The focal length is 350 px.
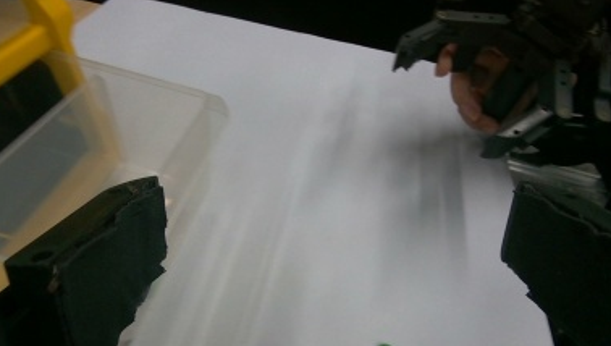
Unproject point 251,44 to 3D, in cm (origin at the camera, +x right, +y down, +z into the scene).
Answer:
(-6.7, -15.8, 43.2)

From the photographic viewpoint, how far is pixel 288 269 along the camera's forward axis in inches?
9.50

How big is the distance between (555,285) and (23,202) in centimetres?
21.8

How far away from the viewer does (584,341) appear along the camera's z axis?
6.7 cm

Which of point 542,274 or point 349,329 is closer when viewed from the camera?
point 542,274

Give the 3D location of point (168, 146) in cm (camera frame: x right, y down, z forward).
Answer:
(-9.1, -1.8, 23.1)

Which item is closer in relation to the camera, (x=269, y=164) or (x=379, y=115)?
(x=269, y=164)

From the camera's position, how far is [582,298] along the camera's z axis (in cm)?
6.9

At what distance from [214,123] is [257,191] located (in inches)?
4.03

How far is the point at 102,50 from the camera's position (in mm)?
380

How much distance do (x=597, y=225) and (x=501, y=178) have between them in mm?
298

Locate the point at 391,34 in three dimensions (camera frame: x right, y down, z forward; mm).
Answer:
(135, -216, 552)

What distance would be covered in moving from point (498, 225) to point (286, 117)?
21.4 centimetres

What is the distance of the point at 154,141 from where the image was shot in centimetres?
23.0

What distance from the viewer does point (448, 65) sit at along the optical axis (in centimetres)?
27.8

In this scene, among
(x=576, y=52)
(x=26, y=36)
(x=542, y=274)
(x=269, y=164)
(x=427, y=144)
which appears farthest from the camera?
(x=427, y=144)

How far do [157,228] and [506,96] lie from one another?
0.292 m

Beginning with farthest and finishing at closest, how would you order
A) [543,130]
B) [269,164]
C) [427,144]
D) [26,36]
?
[427,144] → [269,164] → [543,130] → [26,36]

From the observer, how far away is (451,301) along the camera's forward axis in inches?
9.61

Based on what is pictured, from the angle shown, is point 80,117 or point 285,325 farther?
point 285,325

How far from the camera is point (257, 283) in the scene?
23.1 centimetres

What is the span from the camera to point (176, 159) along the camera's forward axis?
16.1cm

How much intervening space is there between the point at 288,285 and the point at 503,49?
0.226 meters
